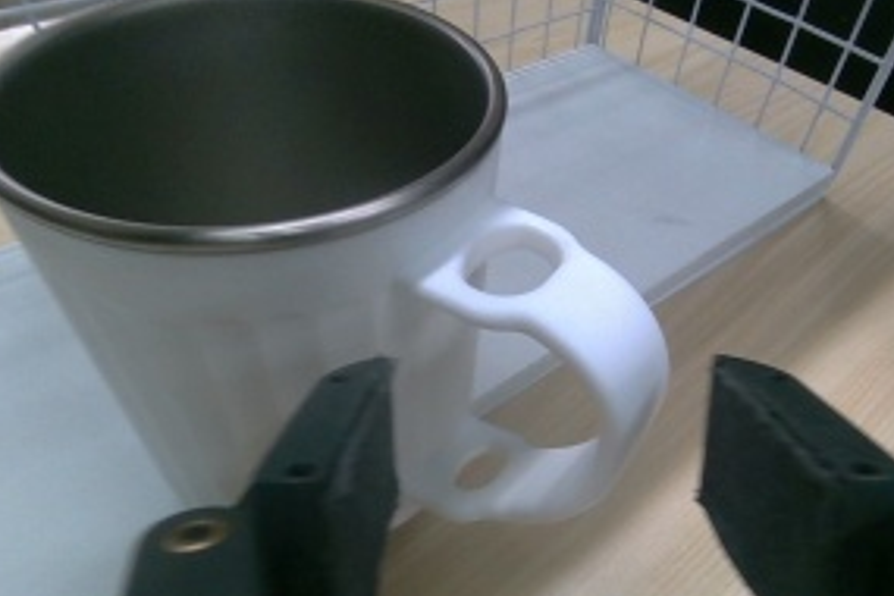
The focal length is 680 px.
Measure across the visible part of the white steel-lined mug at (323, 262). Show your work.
Physical span ~ 8.6 cm
Endpoints: (115, 393), (498, 153)
Span in pixels = sqrt((498 - 115)**2 + (393 - 153)**2) = 452 px
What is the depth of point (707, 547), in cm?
19.6
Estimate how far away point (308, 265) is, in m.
0.104
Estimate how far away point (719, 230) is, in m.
0.270
